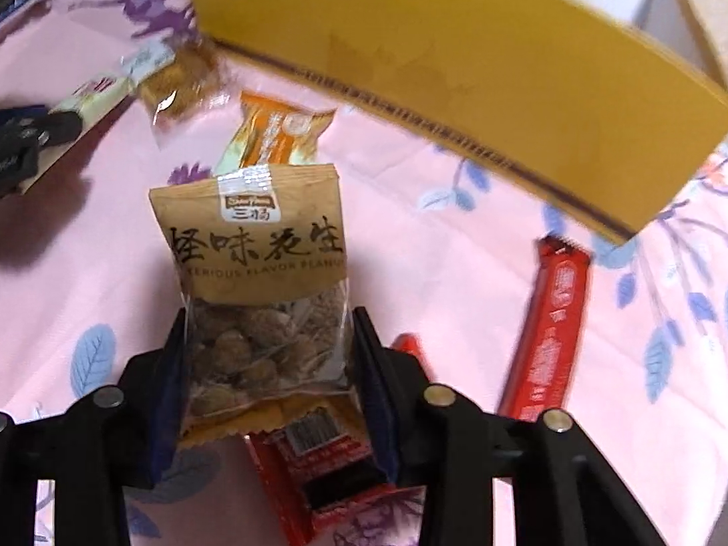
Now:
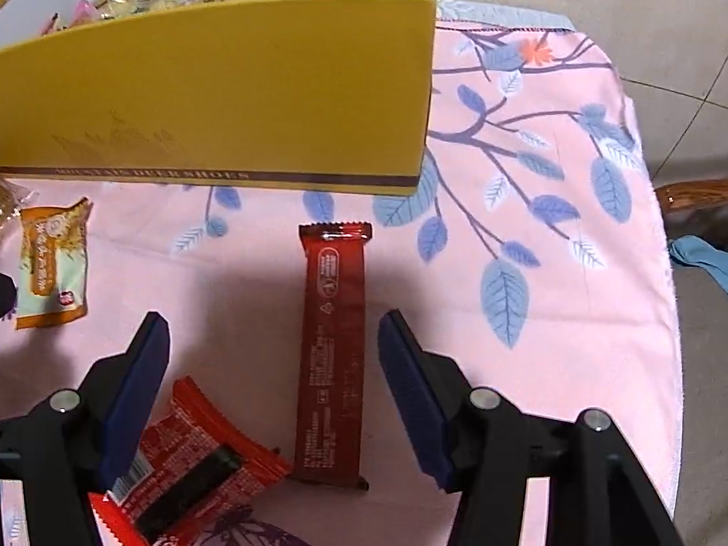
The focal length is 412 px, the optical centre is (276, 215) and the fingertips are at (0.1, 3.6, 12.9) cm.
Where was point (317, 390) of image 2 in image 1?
[533, 387]
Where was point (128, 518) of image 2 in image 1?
[295, 478]
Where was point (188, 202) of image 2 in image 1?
[438, 164]
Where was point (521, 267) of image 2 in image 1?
[672, 343]
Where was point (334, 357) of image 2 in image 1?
[556, 361]
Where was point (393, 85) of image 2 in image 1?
[663, 153]
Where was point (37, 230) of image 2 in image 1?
[270, 120]
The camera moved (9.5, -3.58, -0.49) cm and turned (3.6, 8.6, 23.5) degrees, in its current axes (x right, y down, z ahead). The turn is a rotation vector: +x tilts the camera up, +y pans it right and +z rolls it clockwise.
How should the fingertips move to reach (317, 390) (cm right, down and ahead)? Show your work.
In image 1: (533, 387)
Lens distortion: too large to triangulate
Depth ≈ 15.8 cm
Right of the camera ≈ 1.7 cm
Down from the camera ≈ 7.2 cm
From the fingertips = (right, down, depth) − fingertips = (1.7, 7.2, 15.8) − (0.1, 3.6, 12.9) = (1.6, 3.6, 2.9) cm
Between the fingers? no
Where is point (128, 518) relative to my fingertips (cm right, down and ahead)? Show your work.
In image 1: (295, 478)
Lens distortion: too large to triangulate
Depth ≈ 13.7 cm
Right of the camera ≈ -6.5 cm
Down from the camera ≈ 13.4 cm
From the fingertips = (right, down, depth) − fingertips = (-6.5, 13.4, 13.7) − (0.1, 3.6, 12.9) = (-6.6, 9.8, 0.8) cm
Between the fingers? no
